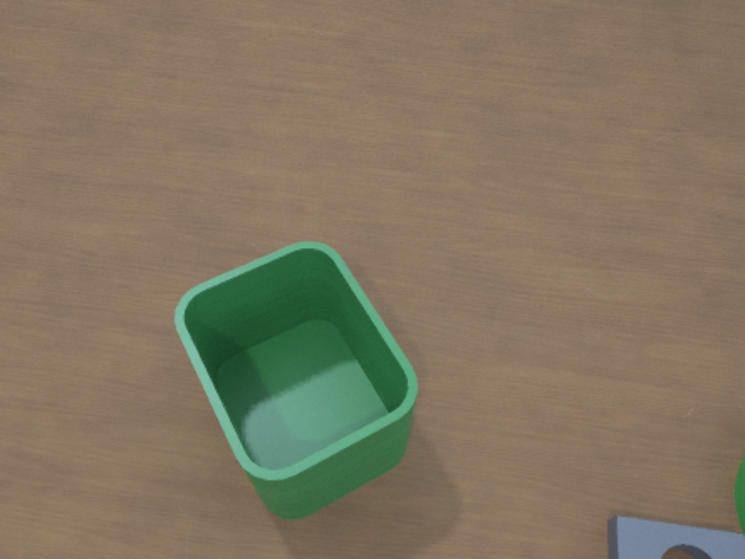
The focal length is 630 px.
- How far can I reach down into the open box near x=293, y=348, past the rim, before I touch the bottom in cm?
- 8.6 cm
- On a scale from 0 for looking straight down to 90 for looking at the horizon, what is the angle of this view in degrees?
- 33°
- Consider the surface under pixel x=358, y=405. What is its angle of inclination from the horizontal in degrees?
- 0°
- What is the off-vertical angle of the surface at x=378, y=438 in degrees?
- 1°
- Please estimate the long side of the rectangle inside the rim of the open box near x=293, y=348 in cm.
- 11.4 cm
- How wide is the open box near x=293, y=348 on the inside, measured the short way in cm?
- 9.1 cm
